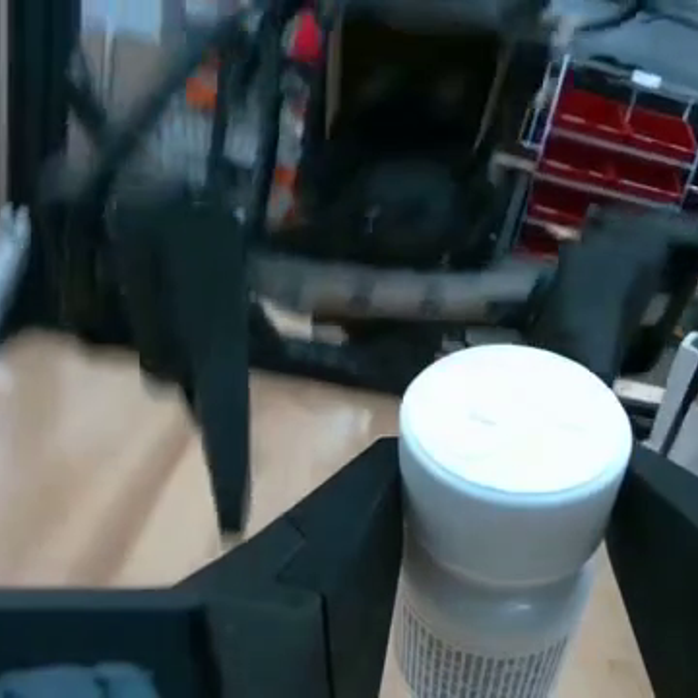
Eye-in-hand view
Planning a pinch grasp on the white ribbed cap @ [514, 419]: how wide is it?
3 centimetres.
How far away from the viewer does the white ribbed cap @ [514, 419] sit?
9 centimetres.
